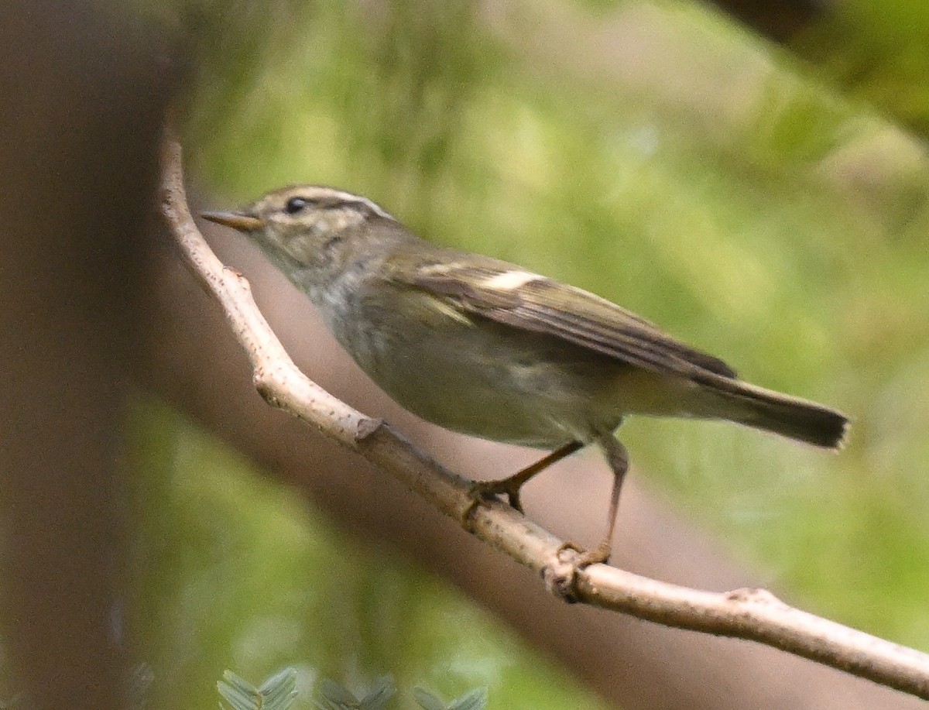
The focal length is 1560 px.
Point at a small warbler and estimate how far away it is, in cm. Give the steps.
Position in the image: (498, 339)
Edge pixels: (206, 218), (838, 446)
Apparent span = √((838 - 206)² + (446 - 218)²) = 672 px
Real span ≈ 10.2 cm
Depth = focal length × real span / apparent span = 1560 × 10.2 / 672 = 23.7 cm
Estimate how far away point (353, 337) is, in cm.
24.1
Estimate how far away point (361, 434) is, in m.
0.224
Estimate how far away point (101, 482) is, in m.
0.191
